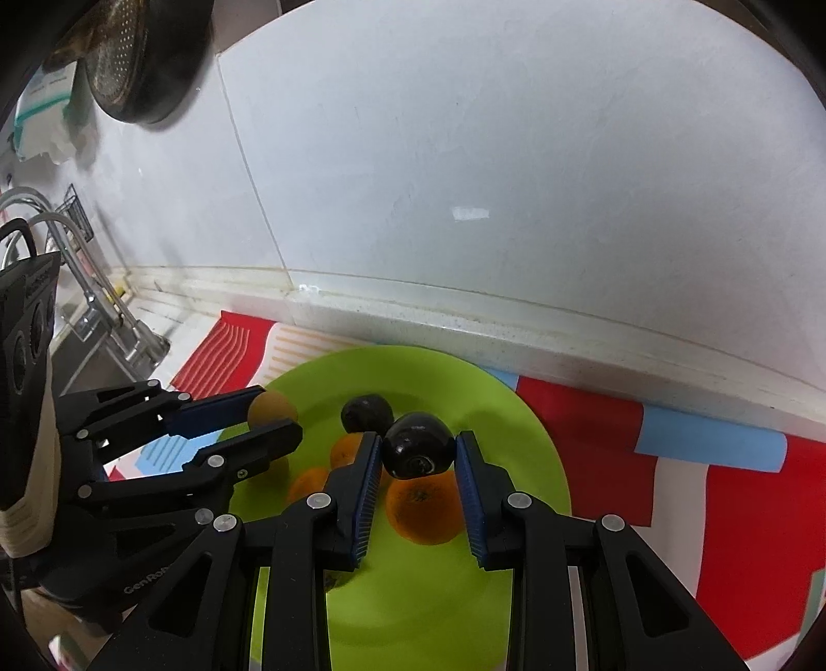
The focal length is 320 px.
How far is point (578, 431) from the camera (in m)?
0.17
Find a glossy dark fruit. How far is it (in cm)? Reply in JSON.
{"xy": [417, 446], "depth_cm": 11.5}
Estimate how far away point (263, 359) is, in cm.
25.0
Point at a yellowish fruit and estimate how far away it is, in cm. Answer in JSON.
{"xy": [271, 406], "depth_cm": 15.8}
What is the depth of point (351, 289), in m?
0.23
